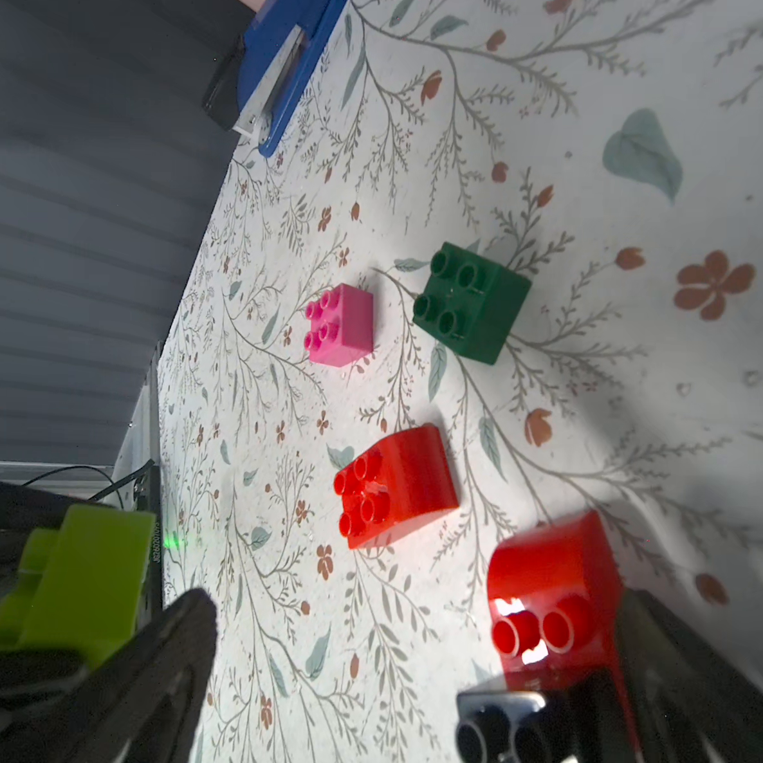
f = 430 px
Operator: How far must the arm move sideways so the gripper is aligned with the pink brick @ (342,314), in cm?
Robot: left 4.0
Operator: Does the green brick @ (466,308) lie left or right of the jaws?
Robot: right
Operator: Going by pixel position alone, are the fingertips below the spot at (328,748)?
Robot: no
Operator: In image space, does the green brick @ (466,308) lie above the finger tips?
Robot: yes
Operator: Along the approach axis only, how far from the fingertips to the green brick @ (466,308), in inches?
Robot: 3.2
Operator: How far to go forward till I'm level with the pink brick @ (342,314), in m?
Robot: 0.142
